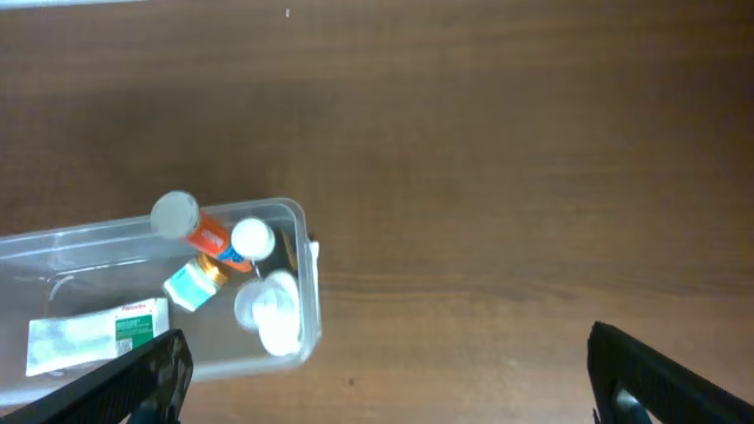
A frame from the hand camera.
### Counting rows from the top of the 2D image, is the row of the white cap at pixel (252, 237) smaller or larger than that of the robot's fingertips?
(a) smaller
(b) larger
(a)

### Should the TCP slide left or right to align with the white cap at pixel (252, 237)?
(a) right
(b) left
(b)

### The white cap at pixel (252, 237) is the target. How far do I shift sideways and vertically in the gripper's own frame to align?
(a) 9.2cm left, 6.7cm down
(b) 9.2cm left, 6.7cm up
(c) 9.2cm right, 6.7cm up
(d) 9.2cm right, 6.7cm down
(a)

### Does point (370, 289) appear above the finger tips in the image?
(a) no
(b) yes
(b)

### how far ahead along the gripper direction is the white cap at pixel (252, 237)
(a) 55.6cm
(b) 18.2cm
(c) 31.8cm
(b)

